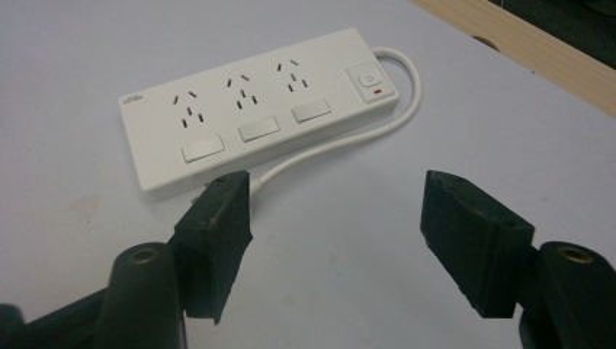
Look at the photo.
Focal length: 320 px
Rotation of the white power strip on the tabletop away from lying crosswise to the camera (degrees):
24°
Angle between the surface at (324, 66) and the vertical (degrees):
89°
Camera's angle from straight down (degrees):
22°
